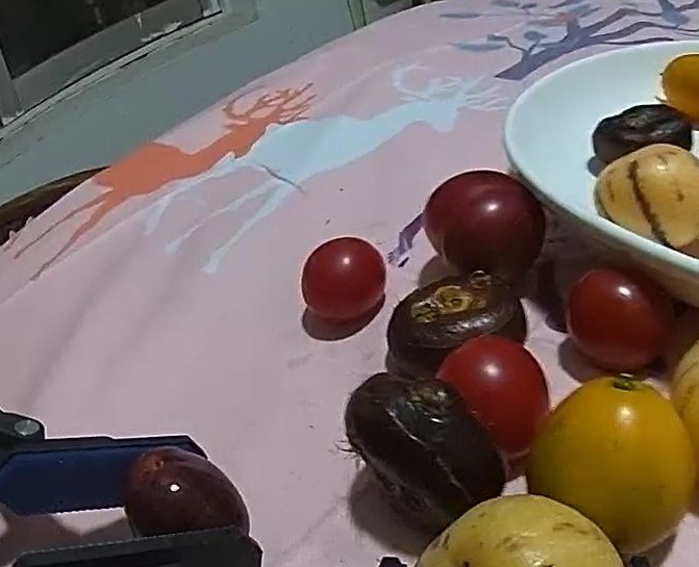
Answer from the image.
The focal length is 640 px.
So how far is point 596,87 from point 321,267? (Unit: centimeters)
approximately 17.3 cm

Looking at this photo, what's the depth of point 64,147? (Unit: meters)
approximately 1.203 m

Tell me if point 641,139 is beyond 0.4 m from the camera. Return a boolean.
false

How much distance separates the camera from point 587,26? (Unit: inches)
approximately 19.1 in

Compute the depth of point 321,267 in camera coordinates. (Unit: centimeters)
approximately 21.8 cm

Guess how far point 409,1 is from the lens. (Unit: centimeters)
approximately 169.9 cm

